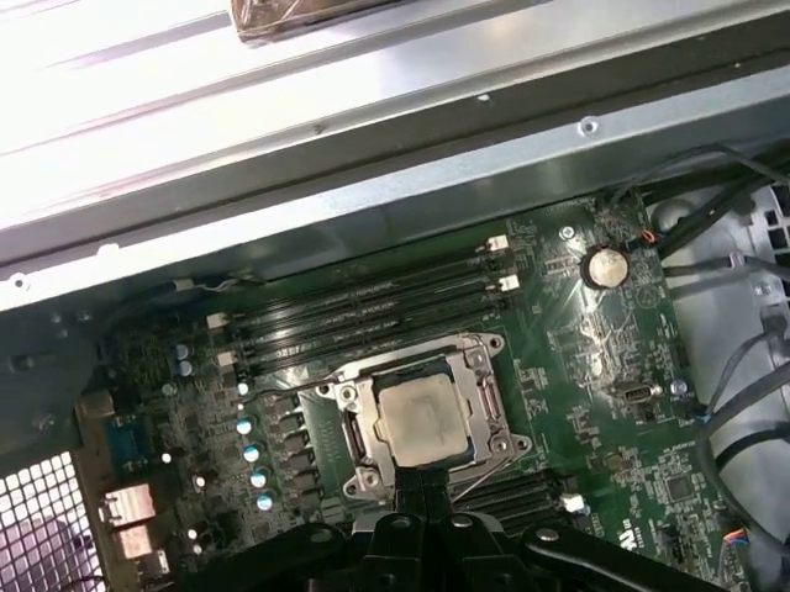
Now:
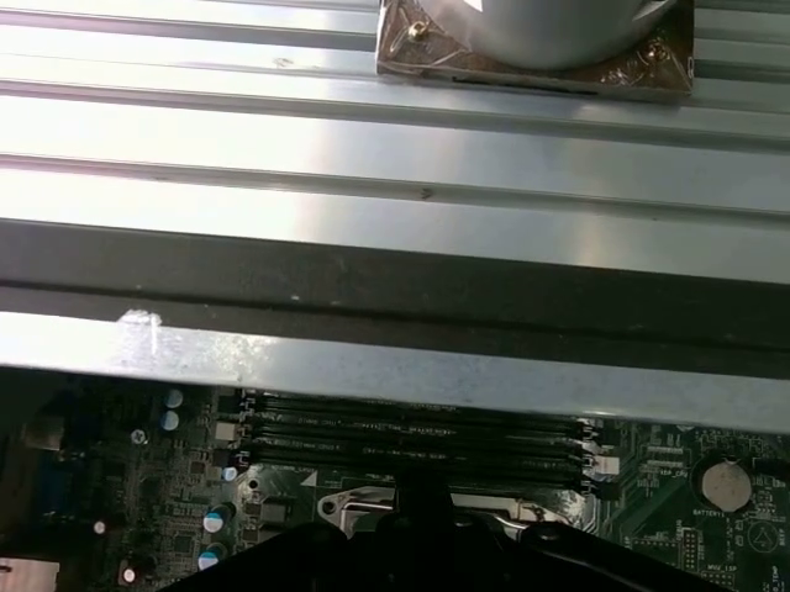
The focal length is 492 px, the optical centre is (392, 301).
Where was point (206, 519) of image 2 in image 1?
[238, 426]
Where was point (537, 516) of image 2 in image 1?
[477, 341]
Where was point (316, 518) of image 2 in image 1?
[317, 399]
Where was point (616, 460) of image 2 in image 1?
[516, 276]
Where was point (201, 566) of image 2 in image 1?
[249, 460]
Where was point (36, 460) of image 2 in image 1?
[102, 428]
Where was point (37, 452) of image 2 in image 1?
[100, 420]
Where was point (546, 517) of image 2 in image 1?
[483, 340]
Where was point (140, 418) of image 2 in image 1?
[164, 378]
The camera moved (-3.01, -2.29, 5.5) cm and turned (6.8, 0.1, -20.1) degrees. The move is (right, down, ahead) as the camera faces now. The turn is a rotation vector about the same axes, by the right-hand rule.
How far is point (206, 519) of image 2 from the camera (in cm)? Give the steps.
In image 1: (238, 426)
Lens distortion: small
Corrected for the turn = (238, 426) rotated by (-6.8, -0.1, 20.1) degrees = (187, 425)
Parallax in y = 425 − 519 = -94 px
Pixels from centre = 425 − 301 = 124 px
Depth = (focal length × move down − pixels from centre × move ahead) ÷ parallax = (492 × (-2.29) − 124 × 5.5) ÷ (-94) = (-1126.68 − 682) ÷ (-94) = -1808.68 ÷ (-94) = 19.2 cm
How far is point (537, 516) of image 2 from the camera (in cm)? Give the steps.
In image 1: (477, 341)
Lens distortion: small
Corrected for the turn = (477, 341) rotated by (-6.8, -0.1, 20.1) degrees = (448, 427)
Parallax in x = 448 − 537 = -89 px
Pixels from centre = 448 − 392 = 56 px
Depth = (focal length × move right − pixels from centre × move ahead) ÷ parallax = (492 × (-3.01) − 56 × 5.5) ÷ (-89) = (-1480.92 − 308) ÷ (-89) = -1788.92 ÷ (-89) = 20.1 cm
